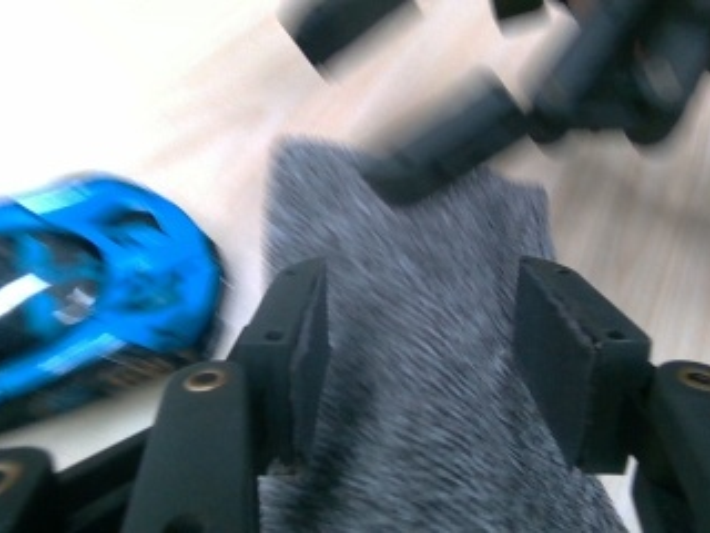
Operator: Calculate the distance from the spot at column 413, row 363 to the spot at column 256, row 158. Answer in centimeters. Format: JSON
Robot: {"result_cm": 10.8}
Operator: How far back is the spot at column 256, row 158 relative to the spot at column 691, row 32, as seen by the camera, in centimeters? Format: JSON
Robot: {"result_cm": 10.1}
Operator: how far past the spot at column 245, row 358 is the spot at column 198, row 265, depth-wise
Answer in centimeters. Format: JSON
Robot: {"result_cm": 8.4}
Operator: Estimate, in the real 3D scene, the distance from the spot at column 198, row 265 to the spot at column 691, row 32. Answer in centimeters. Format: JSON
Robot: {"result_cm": 14.7}
